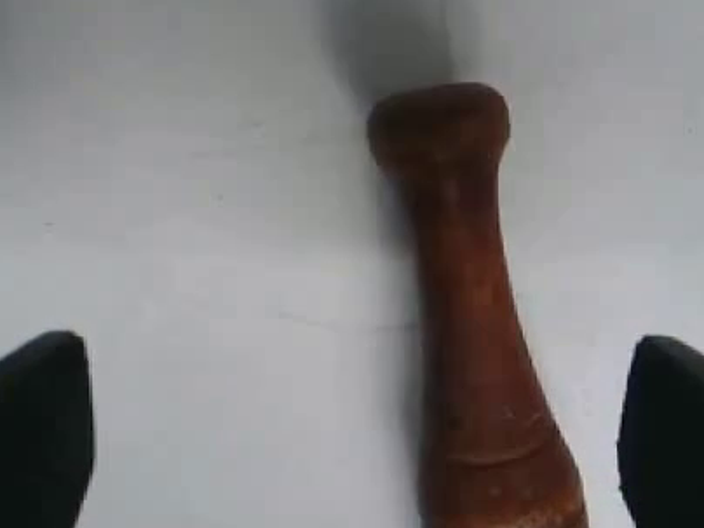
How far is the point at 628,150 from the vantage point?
0.169m

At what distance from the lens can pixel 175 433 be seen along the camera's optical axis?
184 mm

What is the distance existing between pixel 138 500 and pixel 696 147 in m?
0.137

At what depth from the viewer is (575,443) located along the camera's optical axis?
188 millimetres

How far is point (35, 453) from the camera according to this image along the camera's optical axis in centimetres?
10.3

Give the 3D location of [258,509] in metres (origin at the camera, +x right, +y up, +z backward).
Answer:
(-0.020, -0.053, -0.190)

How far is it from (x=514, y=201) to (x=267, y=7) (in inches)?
2.42

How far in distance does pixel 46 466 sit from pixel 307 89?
0.085 metres

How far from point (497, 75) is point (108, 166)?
7.7 centimetres

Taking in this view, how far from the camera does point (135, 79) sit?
160 mm

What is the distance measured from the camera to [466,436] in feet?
0.524

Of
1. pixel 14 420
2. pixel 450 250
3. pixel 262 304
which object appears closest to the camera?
pixel 14 420

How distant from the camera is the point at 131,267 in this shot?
172 mm

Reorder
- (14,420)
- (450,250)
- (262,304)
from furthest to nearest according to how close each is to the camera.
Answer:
(262,304), (450,250), (14,420)

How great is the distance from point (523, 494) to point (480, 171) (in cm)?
5.9

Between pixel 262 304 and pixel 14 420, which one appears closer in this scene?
pixel 14 420

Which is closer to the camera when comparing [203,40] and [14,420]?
[14,420]

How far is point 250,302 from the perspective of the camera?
17.6cm

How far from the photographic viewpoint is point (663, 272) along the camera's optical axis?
17.7 centimetres

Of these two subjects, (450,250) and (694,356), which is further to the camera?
(450,250)

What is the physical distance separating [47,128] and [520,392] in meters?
0.102

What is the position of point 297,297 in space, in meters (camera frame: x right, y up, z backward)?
(-0.011, -0.007, -0.176)

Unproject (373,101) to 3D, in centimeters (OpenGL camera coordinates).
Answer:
(0.4, 3.1, -16.3)
